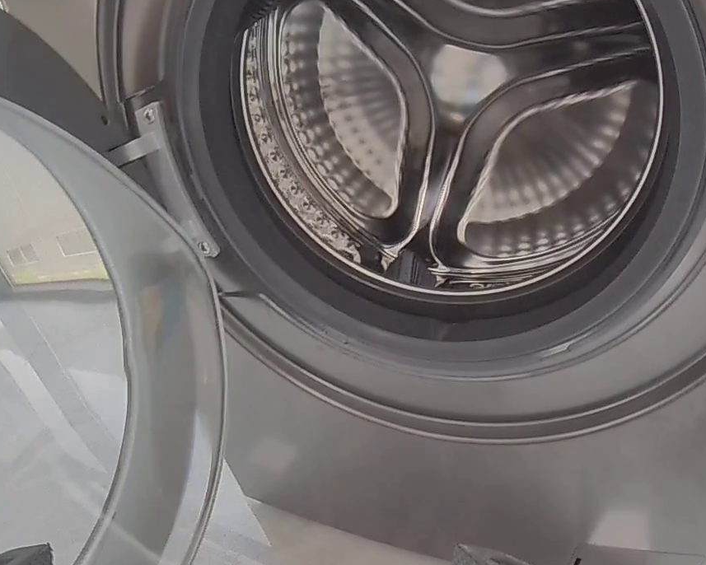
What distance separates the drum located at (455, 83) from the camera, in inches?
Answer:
18.1 in
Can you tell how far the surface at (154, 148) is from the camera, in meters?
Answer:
0.282 m
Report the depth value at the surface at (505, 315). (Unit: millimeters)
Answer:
314 mm
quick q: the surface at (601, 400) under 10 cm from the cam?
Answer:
no
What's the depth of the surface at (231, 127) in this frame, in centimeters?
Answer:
30.4 cm
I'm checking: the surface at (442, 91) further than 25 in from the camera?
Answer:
no
